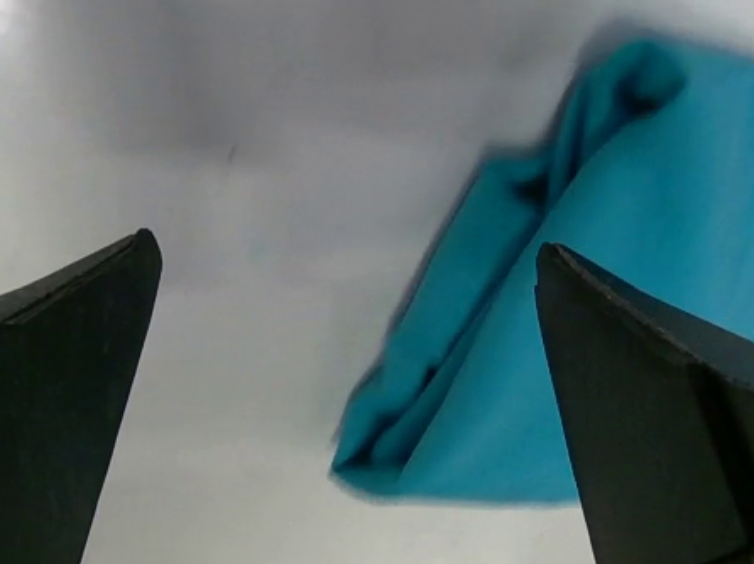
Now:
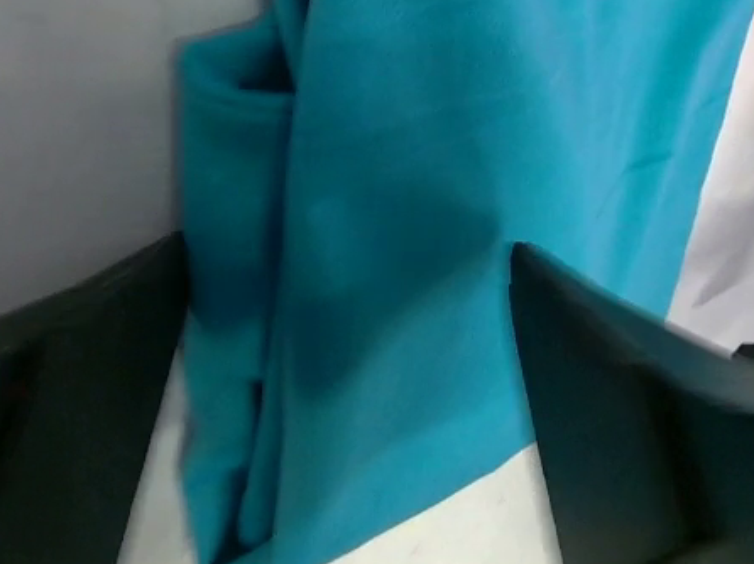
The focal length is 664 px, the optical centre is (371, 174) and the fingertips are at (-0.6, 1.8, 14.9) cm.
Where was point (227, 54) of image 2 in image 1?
[511, 173]
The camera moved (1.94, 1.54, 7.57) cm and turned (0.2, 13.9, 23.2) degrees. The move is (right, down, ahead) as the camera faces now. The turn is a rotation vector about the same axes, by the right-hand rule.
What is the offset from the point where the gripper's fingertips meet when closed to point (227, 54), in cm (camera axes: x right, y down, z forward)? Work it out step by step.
Match in image 1: (511, 173)
Lens distortion: small
Without the rotation = (511, 173) rotated by (-0.2, -13.9, -23.2) degrees = (341, 153)
Parallax in x = 341 - 227 = 114 px
Pixels from centre = 341 - 371 = -30 px
Depth = (focal length * move right - pixels from centre * move ahead) / parallax = (664 * 1.94 - (-30) * 7.57) / 114 = (1288.16 - (-227.1)) / 114 = 1515.26 / 114 = 13.3 cm
Right of the camera = (x - centre x) * depth / focal length = (227 - 371) * 13.3 / 664 = -2.9 cm
Down from the camera = (y - centre y) * depth / focal length = (54 - 174) * 13.3 / 664 = -2.4 cm
From the fingertips = (right, down, depth) - fingertips = (-2.9, -2.4, 13.3) - (-0.6, 1.8, 14.9) = (-2.3, -4.2, -1.6) cm
Would closing now pinch that exact spot? no
